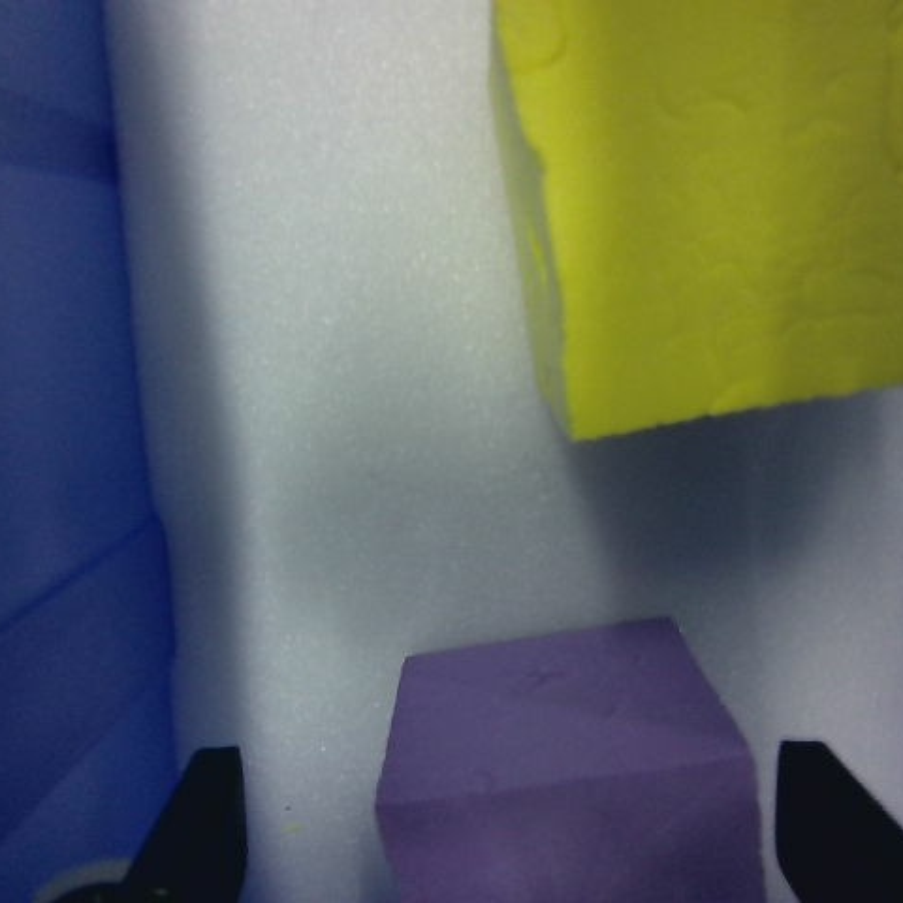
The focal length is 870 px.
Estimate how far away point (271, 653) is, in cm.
19.5
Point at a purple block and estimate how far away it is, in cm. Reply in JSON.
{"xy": [567, 766], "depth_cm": 13.9}
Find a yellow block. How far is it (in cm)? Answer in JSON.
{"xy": [738, 179], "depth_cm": 11.5}
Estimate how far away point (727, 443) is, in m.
0.182
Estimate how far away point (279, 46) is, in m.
0.172
